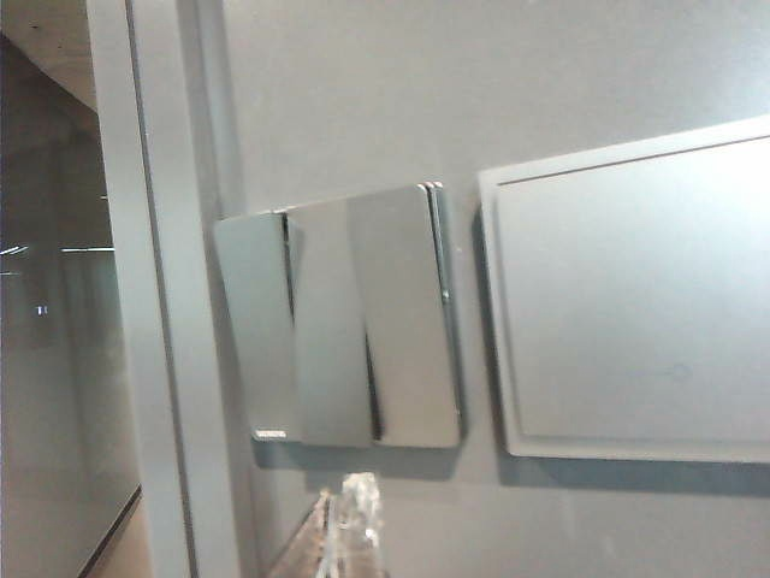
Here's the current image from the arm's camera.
**Question:** Please say distance from gripper finger tip until the three-rocker switch plate located at (343,331).
**Answer:** 8.8 cm

